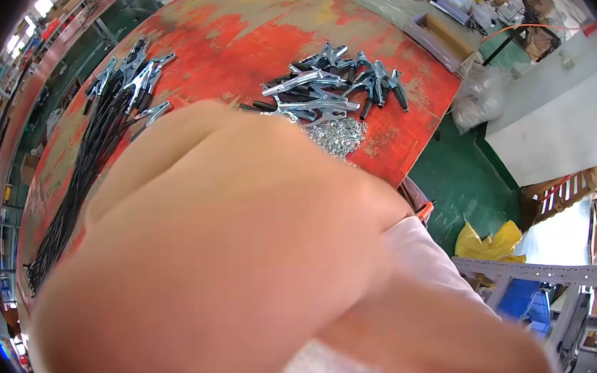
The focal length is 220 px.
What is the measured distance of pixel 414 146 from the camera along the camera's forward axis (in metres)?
0.496

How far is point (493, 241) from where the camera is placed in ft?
3.139

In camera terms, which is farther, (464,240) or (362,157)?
(464,240)

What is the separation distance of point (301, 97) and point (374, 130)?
193mm

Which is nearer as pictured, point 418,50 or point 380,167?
point 380,167

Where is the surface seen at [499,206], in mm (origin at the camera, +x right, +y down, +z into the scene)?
(1621, 136, 1214)

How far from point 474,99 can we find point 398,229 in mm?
1632

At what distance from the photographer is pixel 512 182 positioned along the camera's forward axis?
1.182m

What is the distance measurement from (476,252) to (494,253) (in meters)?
0.130

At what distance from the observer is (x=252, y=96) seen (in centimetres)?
49.8

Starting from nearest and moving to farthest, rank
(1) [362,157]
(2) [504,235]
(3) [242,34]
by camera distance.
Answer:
(1) [362,157], (3) [242,34], (2) [504,235]

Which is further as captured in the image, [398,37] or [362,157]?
[398,37]

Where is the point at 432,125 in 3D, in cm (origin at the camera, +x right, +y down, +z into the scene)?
(37.0, -17.4, 51.3)

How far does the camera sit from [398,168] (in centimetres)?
48.7

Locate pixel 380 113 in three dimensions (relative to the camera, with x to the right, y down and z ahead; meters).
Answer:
(0.205, -0.184, 0.505)

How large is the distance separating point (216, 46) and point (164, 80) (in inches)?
7.19

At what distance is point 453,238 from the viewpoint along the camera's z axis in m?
1.189

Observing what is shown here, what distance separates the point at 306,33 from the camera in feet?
1.799

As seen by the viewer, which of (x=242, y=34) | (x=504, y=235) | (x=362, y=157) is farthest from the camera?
(x=504, y=235)

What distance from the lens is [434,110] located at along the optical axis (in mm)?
518

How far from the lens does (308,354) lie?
0.172m

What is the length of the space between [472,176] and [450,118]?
47.3cm

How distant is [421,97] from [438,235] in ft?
3.421
